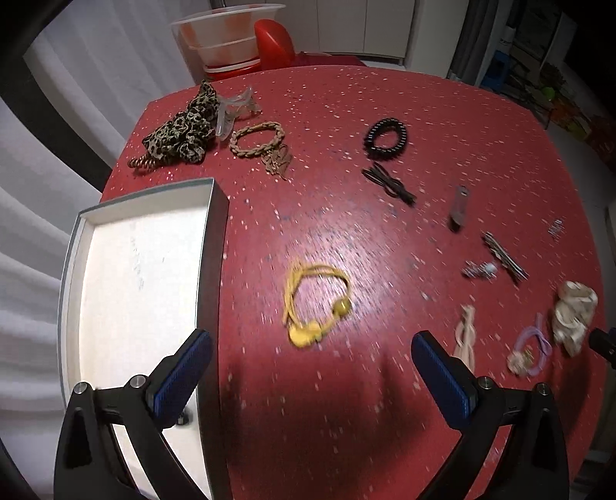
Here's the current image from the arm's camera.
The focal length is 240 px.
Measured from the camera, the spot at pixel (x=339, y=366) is 15.7 cm away.
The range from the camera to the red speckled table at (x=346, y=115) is 22.9 cm.
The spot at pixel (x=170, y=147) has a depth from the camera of 20.0 cm.
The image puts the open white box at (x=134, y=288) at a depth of 17.9 cm.
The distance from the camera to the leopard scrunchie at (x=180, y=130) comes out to 20.2 cm.
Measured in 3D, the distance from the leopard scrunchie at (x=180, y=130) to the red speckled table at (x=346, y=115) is 18.5 cm.
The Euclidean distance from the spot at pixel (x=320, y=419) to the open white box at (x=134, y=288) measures 19.6 cm.
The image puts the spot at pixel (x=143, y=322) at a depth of 16.9 cm.
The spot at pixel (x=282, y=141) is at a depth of 22.0 cm.
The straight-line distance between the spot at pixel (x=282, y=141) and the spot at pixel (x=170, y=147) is 12.2 cm.
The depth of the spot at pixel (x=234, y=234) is 19.2 cm.
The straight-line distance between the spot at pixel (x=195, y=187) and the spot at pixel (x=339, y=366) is 18.0 cm.
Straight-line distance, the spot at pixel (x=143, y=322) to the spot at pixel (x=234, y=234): 11.6 cm.
